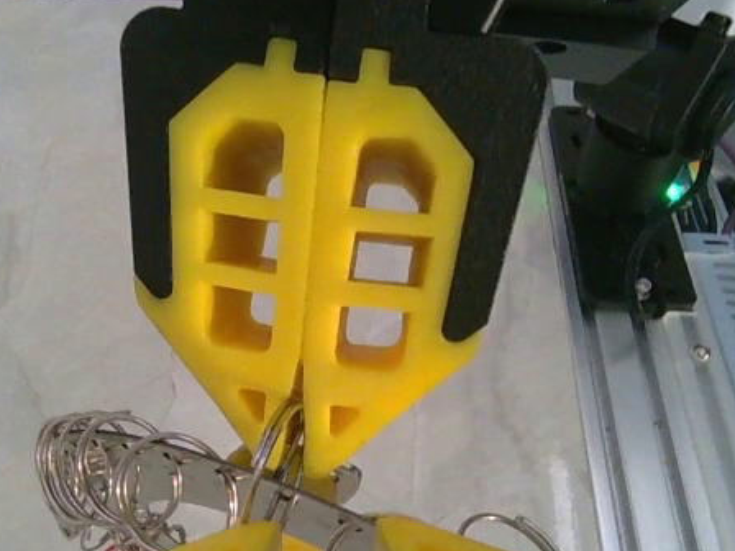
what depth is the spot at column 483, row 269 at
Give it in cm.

Roughly 8.5 centimetres.

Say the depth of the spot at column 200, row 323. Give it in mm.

Close to 91 millimetres.

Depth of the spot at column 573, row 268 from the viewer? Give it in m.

0.439 metres, roughly.

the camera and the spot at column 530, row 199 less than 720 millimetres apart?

yes

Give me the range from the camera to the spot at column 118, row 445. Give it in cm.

10.7 centimetres or so.

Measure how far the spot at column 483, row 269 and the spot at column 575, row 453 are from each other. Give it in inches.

About 11.9 inches, straight-line.

